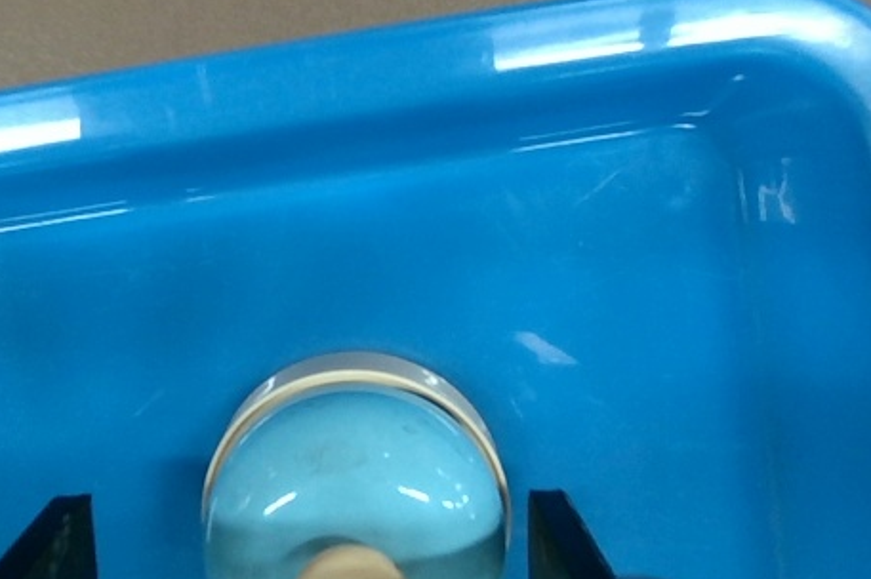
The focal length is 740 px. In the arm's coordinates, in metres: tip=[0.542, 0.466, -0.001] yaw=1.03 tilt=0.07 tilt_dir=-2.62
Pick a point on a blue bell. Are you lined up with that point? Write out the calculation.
Blue bell: pixel (359, 509)
Spot straight below the gripper: (310, 505)
Gap right in the image: about 0.014 m
Gap up in the image: about 0.014 m
Image right, in the arm's axes = (cos(yaw), sin(yaw)) = (cos(1.03), sin(1.03)) = (0.515, 0.857)
Image up, in the arm's axes = (-sin(yaw), cos(yaw)) = (-0.857, 0.515)
Move = gap right * image right + gap up * image up = 0.014 * (0.515, 0.857) + 0.014 * (-0.857, 0.515) = (-0.005, 0.019) m
Goal = tip + move = (0.542, 0.466) + (-0.005, 0.019) = (0.537, 0.485) m
Length of the move = sqrt((-0.005)^2 + 0.019^2) = 0.01965 m
Lined up (within 0.02 m)? 0.01965 < 0.02, so yes
